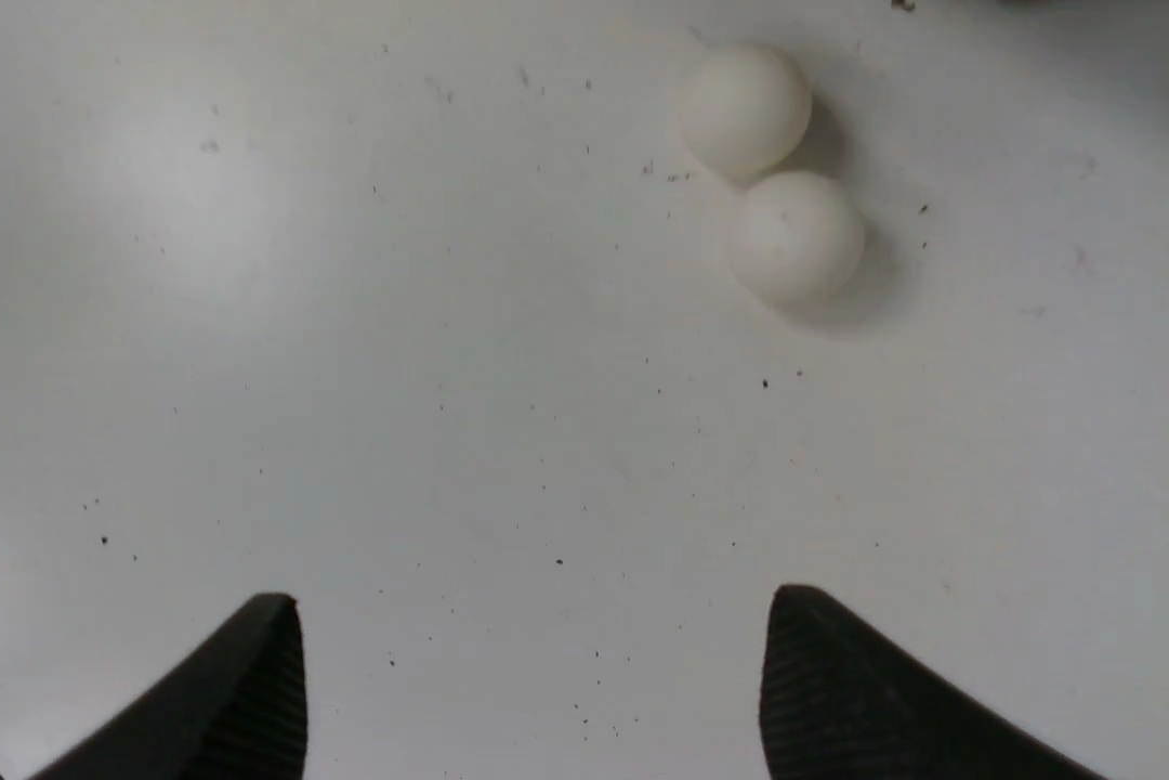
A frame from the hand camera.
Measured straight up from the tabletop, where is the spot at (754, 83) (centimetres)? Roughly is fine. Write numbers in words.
four centimetres
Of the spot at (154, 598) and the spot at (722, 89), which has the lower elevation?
the spot at (154, 598)
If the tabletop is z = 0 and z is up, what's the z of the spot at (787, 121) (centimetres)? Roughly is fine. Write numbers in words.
three centimetres
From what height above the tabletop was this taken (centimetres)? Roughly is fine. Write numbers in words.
thirty-two centimetres
